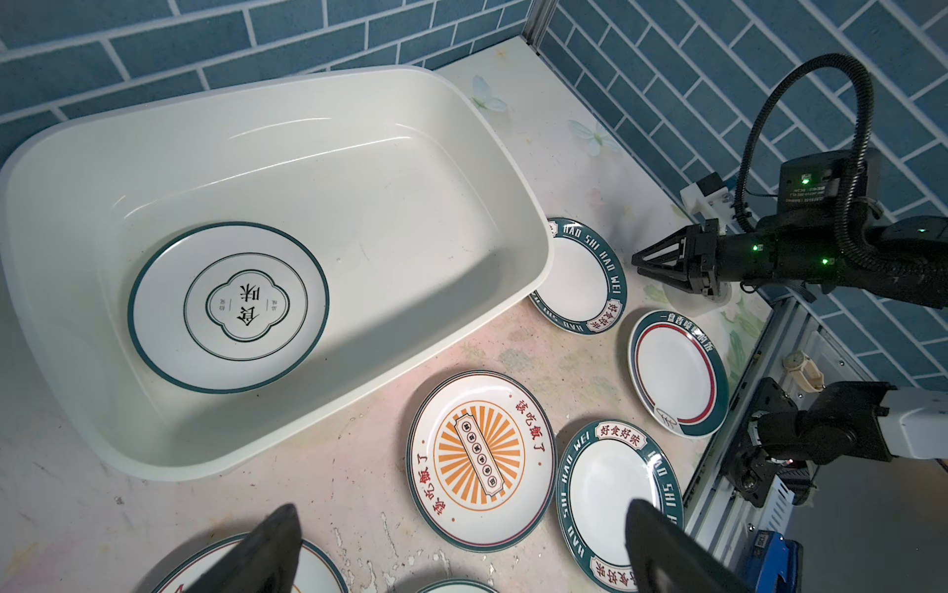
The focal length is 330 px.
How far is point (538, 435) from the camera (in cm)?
40.8
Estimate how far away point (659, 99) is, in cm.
63.3
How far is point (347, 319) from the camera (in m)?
0.387
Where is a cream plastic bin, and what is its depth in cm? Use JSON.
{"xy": [390, 205], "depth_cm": 44.7}
